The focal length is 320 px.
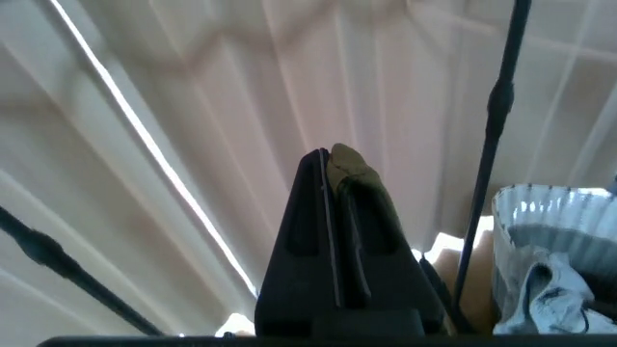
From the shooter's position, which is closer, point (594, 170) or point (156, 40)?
point (156, 40)

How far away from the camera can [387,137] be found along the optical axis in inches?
29.61

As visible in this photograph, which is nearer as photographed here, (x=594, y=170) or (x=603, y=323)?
(x=603, y=323)

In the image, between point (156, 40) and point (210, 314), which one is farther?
point (210, 314)

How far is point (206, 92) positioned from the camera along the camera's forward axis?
1.876 ft

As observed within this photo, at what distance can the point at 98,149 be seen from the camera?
0.604 metres

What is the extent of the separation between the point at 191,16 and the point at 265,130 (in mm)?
223

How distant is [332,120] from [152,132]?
339mm

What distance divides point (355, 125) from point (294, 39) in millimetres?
208

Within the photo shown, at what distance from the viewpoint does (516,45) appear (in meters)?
0.416

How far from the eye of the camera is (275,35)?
551 mm

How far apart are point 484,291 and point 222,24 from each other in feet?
3.536

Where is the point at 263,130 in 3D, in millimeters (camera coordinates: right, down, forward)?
(-73, -76, 596)

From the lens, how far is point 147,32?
481 millimetres

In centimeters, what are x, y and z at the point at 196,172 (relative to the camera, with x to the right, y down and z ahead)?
(-21.0, 0.3, 62.4)

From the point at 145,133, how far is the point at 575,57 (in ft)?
3.134

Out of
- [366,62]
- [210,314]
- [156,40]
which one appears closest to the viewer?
[156,40]

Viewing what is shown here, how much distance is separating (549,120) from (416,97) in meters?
0.457

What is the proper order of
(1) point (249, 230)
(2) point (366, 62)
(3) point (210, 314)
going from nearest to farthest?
(2) point (366, 62) → (1) point (249, 230) → (3) point (210, 314)

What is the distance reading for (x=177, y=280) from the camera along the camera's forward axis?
0.886 m

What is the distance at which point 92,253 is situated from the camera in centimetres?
67.2

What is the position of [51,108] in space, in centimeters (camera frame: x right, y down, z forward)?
(-42.5, -10.5, 53.1)

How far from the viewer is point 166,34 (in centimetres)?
50.1
